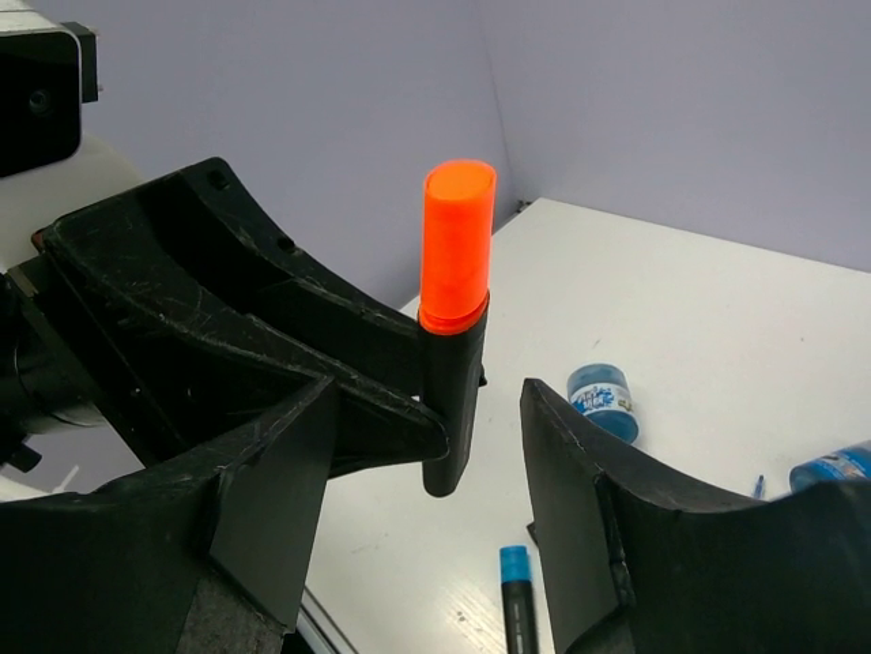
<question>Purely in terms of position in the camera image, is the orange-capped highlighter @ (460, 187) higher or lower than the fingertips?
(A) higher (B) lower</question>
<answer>A</answer>
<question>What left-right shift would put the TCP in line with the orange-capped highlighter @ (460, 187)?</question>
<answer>0.009 m to the right</answer>
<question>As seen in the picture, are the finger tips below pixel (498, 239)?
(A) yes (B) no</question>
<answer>A</answer>
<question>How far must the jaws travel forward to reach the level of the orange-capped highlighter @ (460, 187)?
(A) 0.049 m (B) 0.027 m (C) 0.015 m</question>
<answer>C</answer>
